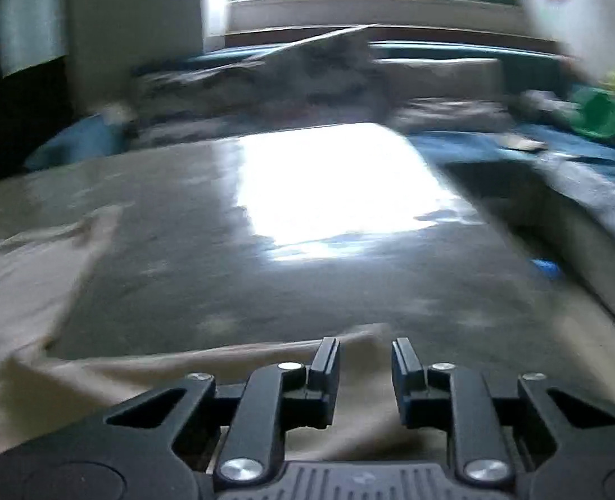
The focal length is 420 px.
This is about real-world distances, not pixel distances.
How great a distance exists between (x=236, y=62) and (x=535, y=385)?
200.7 cm

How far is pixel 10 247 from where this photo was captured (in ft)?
1.177

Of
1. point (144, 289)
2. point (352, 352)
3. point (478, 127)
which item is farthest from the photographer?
point (478, 127)

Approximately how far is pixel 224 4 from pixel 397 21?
43.94 inches

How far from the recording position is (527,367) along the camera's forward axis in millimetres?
191

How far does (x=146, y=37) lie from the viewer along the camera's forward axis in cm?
179.6

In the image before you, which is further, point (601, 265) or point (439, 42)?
point (439, 42)

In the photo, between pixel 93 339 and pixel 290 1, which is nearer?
pixel 93 339

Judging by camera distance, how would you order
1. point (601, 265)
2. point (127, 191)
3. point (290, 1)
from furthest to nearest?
1. point (290, 1)
2. point (601, 265)
3. point (127, 191)

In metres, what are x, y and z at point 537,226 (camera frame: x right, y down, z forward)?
(0.926, -0.093, 1.503)

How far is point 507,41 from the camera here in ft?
6.947

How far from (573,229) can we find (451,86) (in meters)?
0.899

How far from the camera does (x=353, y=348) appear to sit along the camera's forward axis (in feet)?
0.592

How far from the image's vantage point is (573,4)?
1.794m

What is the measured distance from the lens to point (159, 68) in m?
1.866

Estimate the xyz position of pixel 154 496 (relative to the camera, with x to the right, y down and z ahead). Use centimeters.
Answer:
(-2.3, 3.5, 4.9)

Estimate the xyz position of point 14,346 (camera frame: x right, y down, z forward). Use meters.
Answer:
(-0.197, 0.062, 0.220)

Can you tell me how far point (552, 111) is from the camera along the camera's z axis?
168.5 cm

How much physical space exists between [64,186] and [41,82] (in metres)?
2.129

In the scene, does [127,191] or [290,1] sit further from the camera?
[290,1]

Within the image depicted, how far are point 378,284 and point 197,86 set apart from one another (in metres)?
1.708

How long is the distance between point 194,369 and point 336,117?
5.559ft

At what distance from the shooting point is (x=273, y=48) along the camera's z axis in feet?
6.050
